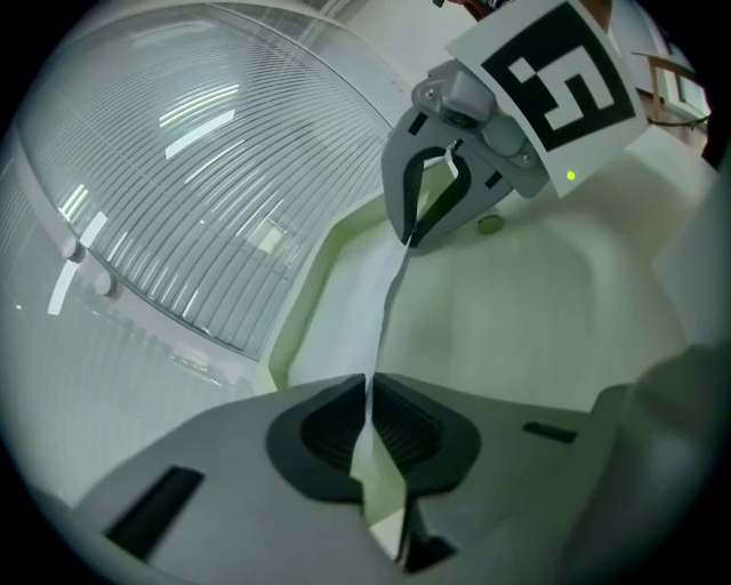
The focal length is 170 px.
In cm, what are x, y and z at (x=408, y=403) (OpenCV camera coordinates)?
(1.7, 5.3, 6.9)

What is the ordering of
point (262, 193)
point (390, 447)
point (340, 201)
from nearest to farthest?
point (390, 447), point (262, 193), point (340, 201)

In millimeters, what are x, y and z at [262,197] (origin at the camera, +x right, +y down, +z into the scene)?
(-212, -179, 283)

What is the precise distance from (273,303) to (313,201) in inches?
9.52

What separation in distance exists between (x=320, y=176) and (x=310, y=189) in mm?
54

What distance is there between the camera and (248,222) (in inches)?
10.38

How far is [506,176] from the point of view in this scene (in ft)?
0.262

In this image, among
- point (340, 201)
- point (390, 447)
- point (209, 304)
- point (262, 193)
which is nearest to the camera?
point (390, 447)

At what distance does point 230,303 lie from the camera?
0.232m

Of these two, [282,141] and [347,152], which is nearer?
[282,141]

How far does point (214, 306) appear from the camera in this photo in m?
0.214

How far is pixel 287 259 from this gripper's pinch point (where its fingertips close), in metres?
0.282

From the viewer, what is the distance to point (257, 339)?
252 mm

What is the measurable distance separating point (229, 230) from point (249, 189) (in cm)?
9.6

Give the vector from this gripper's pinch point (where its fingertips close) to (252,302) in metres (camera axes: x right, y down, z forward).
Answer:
(-0.206, -0.029, 0.148)

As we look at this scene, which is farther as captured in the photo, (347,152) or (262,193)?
(347,152)

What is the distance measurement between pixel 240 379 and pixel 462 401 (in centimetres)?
29.7

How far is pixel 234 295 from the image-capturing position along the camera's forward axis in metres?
0.239

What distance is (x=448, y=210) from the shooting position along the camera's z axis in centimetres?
12.5

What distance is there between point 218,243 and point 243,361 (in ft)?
0.640

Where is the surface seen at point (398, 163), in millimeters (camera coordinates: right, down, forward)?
(20, -91, 110)

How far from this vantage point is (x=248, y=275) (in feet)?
0.846

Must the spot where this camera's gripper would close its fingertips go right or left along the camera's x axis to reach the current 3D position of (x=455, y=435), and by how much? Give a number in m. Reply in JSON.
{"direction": "right", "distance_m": 0.021}

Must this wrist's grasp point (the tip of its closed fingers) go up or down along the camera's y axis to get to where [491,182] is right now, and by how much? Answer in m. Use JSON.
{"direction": "up", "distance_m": 0.126}

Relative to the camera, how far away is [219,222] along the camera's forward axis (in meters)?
0.229

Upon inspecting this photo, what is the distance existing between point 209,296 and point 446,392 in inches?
12.66

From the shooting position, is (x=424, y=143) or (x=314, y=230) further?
(x=314, y=230)
